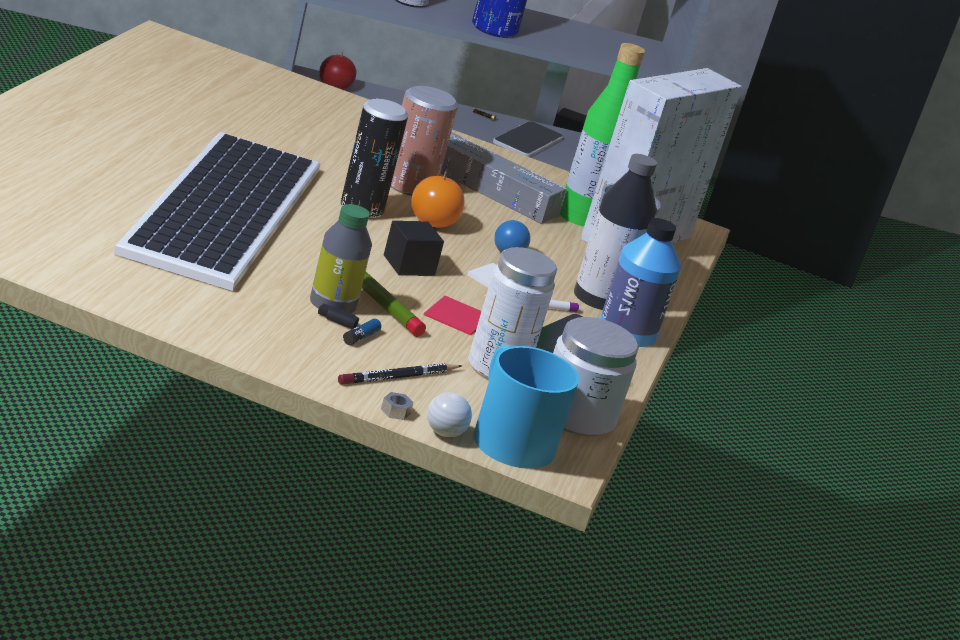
### Seen from the camera, which is farther off, pixel (x=625, y=30) or the mug seen at (x=522, y=410)?
pixel (x=625, y=30)

### Pick the farther one: pixel (x=583, y=107) or the bottle seen at (x=598, y=136).
pixel (x=583, y=107)

### Can you estimate how far the mug seen at (x=522, y=410) is from the ball seen at (x=449, y=414)? Give it in m.
roughly 0.07 m

